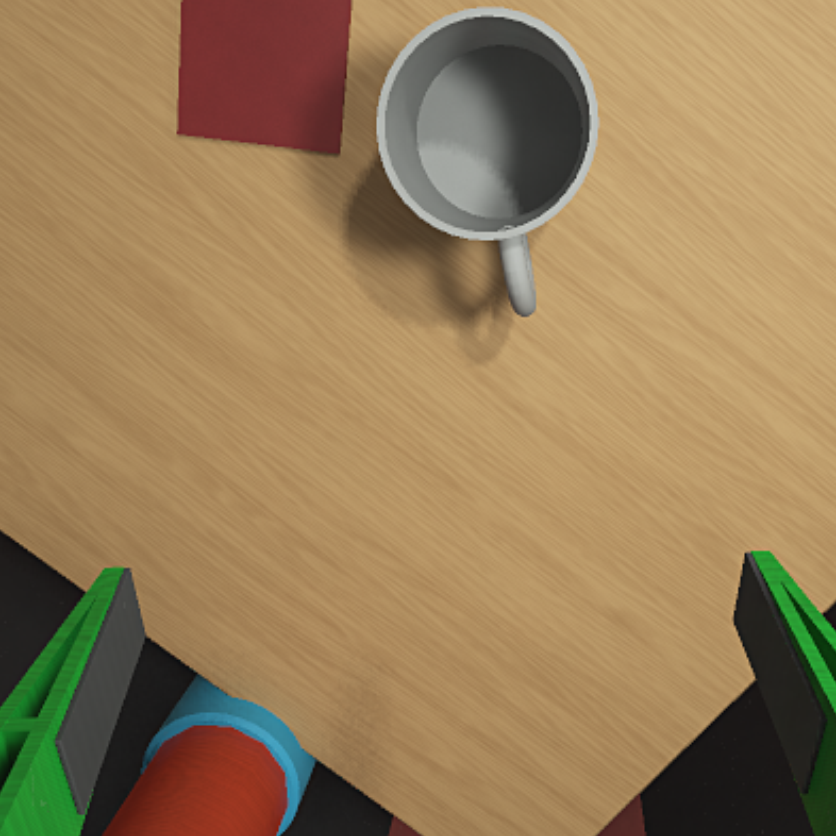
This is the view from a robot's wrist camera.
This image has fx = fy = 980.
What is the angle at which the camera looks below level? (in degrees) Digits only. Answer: 74
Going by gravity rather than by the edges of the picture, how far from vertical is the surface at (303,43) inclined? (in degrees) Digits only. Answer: 90
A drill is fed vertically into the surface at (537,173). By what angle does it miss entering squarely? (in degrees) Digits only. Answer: 0
